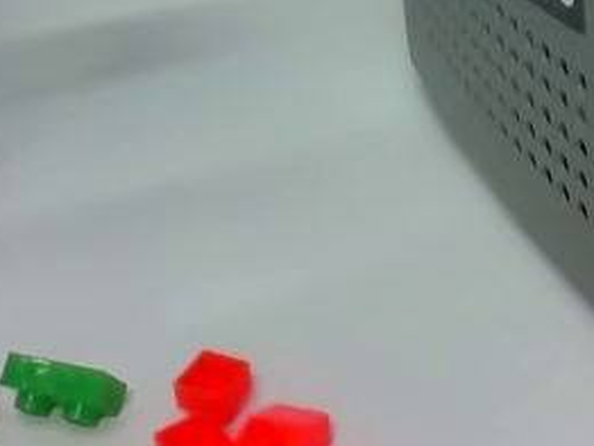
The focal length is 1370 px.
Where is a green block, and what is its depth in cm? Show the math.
Pixel: (87, 392)
Endpoints: (0, 378), (122, 404)
Size in pixels = √((122 − 0)² + (404 − 378)²) = 125 px
True size ≈ 3.5 cm
Depth = focal length × true size ÷ size in pixels = 1370 × 3.5 ÷ 125 = 38.4 cm
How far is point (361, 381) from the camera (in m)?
0.384
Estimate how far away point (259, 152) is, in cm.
49.8
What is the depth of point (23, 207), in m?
0.484
